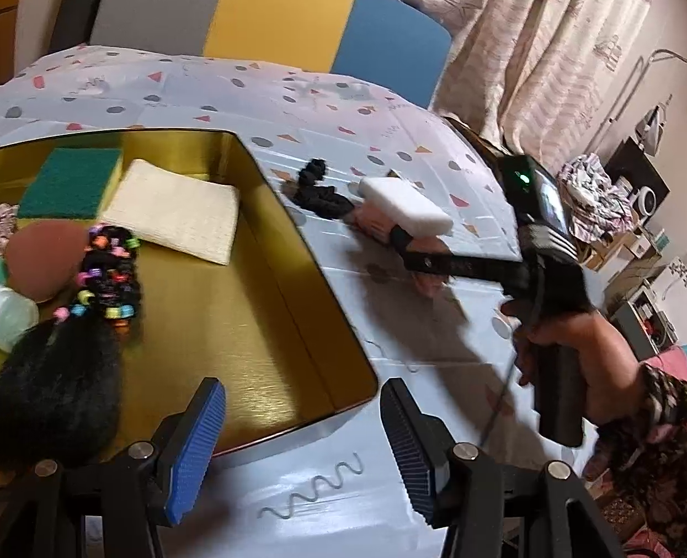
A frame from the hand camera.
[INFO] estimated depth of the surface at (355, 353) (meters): 0.173
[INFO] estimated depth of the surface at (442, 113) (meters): 1.221
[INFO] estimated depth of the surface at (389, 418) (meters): 0.105
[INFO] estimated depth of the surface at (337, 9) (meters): 0.777
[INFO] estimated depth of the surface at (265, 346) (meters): 0.207
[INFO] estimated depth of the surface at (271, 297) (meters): 0.236
